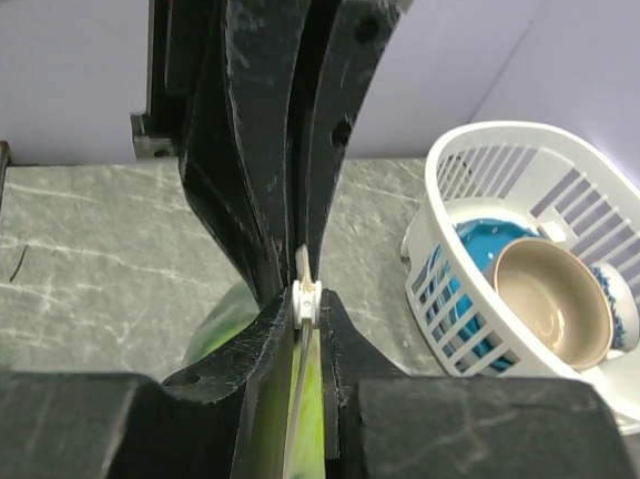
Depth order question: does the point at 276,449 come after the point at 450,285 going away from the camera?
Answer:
No.
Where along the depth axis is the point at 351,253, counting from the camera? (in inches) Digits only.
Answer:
23.3
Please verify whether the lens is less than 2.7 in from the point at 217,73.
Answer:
No.
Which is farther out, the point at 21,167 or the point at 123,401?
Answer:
point at 21,167
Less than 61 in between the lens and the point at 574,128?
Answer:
Yes.
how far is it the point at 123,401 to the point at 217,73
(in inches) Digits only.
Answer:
4.7
